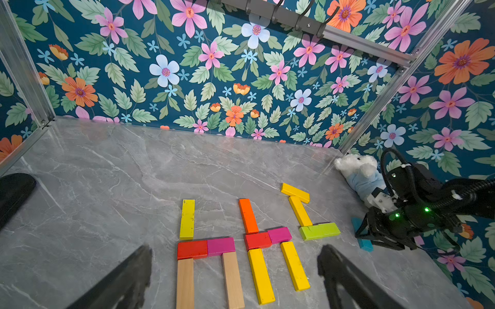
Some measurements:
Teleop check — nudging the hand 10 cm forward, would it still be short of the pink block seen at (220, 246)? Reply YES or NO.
YES.

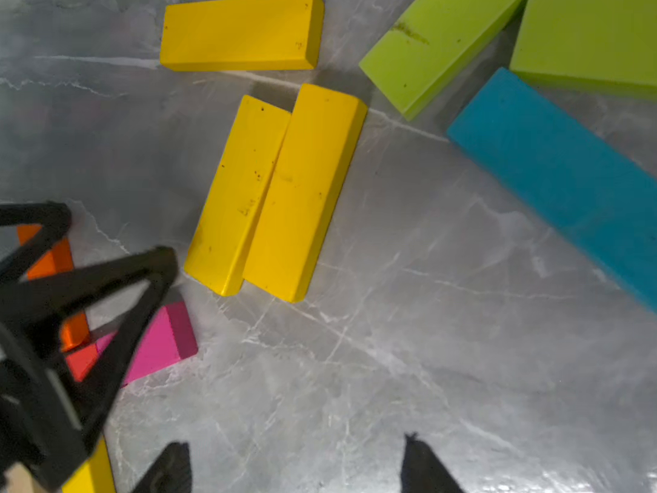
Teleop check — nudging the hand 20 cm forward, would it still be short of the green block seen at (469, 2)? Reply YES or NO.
NO.

